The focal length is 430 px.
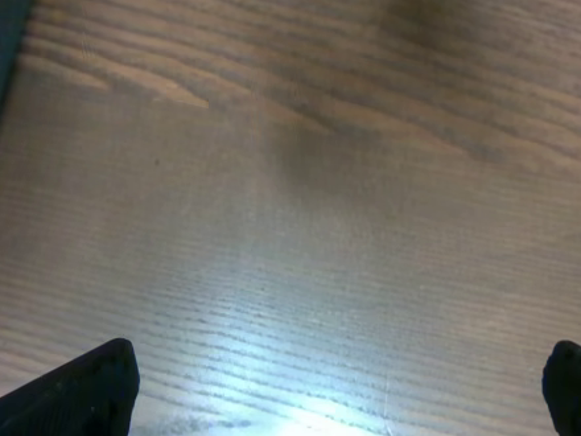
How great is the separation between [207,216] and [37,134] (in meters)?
0.113

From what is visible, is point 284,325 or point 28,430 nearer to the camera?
point 28,430

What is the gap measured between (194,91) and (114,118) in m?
0.051

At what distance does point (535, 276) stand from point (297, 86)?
189 mm

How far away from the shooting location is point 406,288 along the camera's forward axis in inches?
10.16

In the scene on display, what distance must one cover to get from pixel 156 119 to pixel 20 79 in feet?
0.277

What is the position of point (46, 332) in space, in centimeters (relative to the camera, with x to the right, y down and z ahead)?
(-14.5, 6.8, 27.4)

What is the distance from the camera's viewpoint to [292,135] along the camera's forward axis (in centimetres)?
26.3

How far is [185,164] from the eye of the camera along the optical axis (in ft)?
0.877

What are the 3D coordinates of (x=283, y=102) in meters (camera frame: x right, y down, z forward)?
(-0.004, -0.070, 0.263)

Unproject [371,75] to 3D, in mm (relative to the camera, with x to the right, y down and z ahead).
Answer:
(50, -87, 259)

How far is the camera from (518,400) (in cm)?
25.4

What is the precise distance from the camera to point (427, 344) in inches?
10.14

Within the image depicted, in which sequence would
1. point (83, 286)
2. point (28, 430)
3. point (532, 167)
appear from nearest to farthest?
point (28, 430) < point (532, 167) < point (83, 286)

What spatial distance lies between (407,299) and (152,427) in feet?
0.568

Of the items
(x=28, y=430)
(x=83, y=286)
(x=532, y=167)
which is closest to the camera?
(x=28, y=430)

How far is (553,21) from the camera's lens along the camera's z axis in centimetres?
25.0

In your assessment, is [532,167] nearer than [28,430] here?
No

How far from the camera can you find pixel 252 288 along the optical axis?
0.265 m

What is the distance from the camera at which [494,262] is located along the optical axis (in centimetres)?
25.4

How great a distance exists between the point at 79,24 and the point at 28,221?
0.123 metres

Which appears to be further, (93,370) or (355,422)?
(355,422)

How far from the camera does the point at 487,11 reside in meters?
0.253
